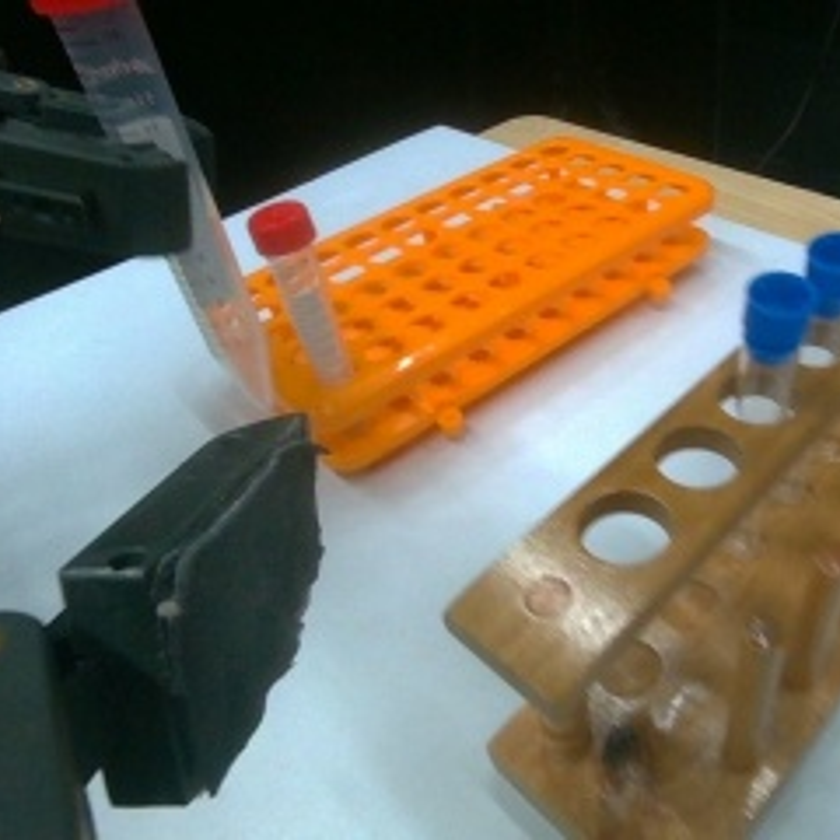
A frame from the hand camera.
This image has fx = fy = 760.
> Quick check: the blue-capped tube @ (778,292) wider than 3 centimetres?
nope
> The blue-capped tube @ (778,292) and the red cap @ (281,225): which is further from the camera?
the red cap
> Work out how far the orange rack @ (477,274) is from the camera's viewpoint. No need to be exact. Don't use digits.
thirty-five centimetres
